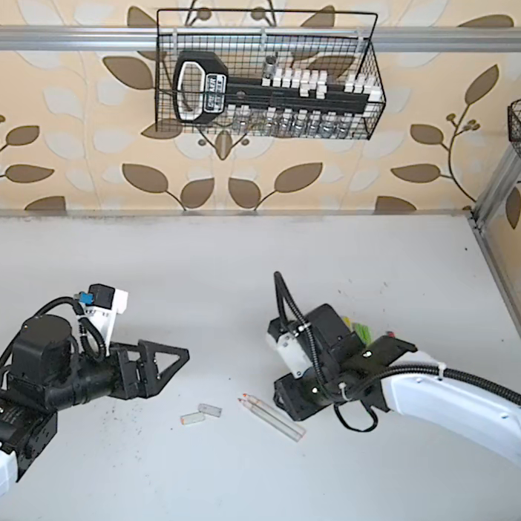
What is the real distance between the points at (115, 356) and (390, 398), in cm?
32.4
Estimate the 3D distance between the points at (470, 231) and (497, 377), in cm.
36.8
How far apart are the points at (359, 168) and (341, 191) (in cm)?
7.3
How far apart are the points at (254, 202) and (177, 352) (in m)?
0.628
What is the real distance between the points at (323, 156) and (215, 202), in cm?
26.2
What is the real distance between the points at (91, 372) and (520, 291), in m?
0.947
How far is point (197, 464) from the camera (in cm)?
91.2
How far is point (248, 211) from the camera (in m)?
1.279
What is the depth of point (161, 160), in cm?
116.9
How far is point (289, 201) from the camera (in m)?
1.255
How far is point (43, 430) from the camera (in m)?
0.591
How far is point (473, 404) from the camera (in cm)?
52.8
